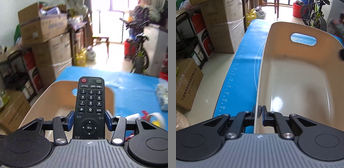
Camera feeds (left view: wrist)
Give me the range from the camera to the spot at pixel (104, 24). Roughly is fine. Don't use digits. two thousand four hundred ninety-eight millimetres
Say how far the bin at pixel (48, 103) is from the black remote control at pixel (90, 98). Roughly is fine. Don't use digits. two hundred ten millimetres
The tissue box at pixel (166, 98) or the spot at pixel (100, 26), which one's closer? the tissue box at pixel (166, 98)
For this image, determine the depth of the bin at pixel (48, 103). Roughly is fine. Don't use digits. two hundred ninety-five millimetres
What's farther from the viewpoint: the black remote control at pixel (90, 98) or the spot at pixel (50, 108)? the spot at pixel (50, 108)
